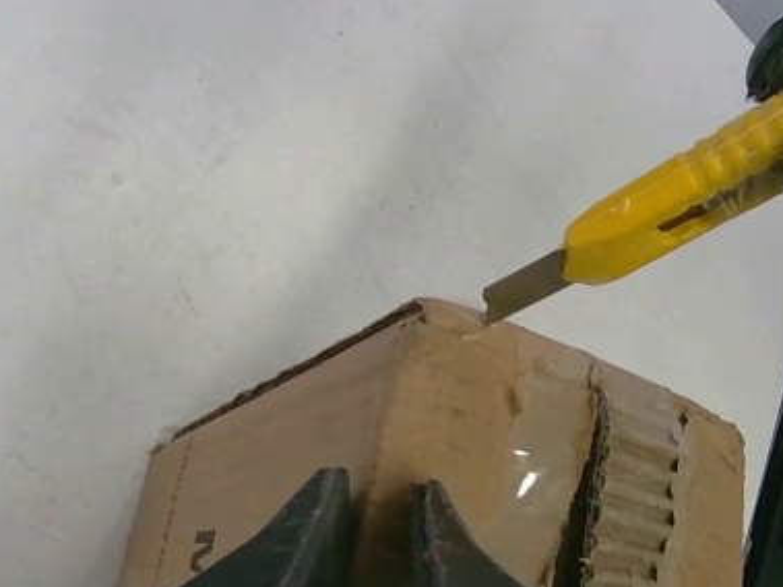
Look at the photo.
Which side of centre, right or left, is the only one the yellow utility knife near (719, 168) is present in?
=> right
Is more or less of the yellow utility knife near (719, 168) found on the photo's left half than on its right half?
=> less
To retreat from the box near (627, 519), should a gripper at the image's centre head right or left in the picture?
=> left
